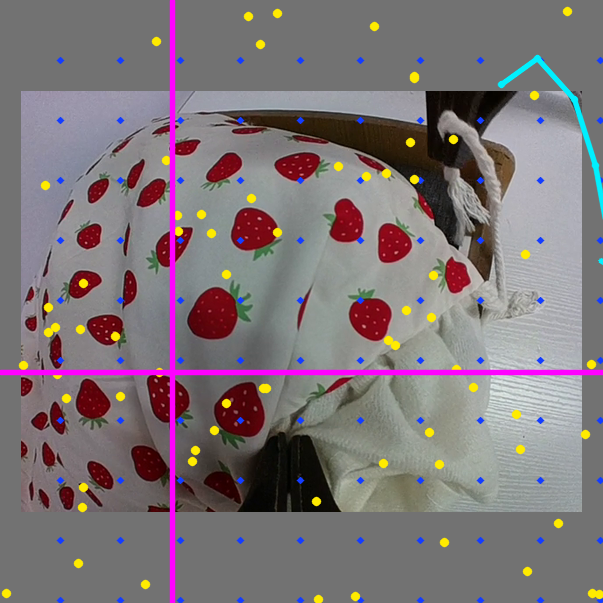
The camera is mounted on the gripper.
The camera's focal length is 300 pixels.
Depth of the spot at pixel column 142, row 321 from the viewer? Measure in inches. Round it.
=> 4 in
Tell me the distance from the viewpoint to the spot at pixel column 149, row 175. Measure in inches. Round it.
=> 5 in
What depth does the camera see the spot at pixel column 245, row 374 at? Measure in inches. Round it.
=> 3 in
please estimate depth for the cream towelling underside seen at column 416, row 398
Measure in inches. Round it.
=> 4 in
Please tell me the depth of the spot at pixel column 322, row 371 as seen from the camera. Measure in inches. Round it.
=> 4 in
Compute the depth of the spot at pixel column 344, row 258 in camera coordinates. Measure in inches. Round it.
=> 4 in
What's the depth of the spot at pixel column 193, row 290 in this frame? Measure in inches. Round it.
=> 4 in
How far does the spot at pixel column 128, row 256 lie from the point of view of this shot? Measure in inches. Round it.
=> 4 in
